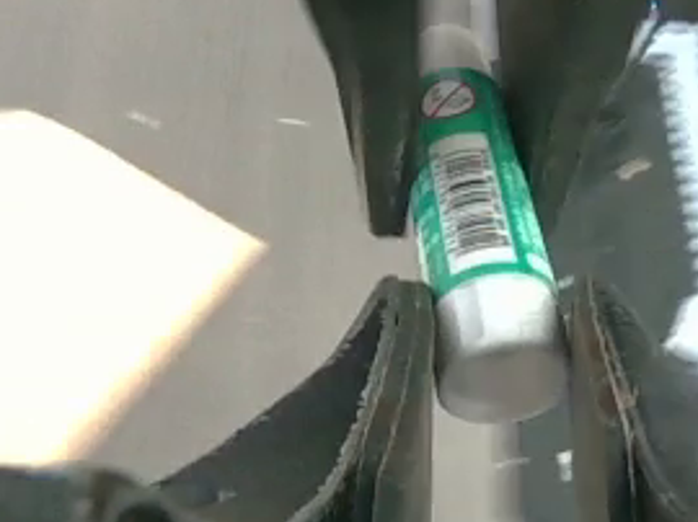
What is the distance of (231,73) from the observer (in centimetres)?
54.5

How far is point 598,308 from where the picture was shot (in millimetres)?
124

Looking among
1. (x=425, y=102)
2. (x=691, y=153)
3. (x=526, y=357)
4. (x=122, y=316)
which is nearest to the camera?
(x=526, y=357)

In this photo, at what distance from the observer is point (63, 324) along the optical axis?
1.542ft

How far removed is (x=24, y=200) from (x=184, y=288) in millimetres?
89

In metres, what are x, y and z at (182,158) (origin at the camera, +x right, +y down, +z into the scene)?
(-0.080, -0.051, 0.517)

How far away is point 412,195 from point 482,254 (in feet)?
0.09

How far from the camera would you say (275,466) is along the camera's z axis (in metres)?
0.08

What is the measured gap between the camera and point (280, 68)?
54.6 cm

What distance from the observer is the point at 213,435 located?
0.45m

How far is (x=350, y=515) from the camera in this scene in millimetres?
78

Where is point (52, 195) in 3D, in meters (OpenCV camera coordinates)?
(-0.136, -0.032, 0.503)

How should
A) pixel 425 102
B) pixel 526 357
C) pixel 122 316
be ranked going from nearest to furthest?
pixel 526 357 < pixel 425 102 < pixel 122 316

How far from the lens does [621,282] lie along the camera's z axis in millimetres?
479

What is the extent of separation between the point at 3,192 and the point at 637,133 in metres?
0.31

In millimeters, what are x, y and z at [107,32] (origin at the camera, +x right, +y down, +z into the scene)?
(-127, -122, 559)

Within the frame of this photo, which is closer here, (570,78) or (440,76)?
(570,78)

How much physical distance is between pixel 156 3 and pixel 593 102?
459mm

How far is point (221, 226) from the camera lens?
19.55 inches

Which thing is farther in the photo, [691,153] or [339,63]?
[691,153]

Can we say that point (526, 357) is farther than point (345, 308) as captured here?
No

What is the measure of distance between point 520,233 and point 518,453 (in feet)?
1.02

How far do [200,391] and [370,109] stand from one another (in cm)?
32.4
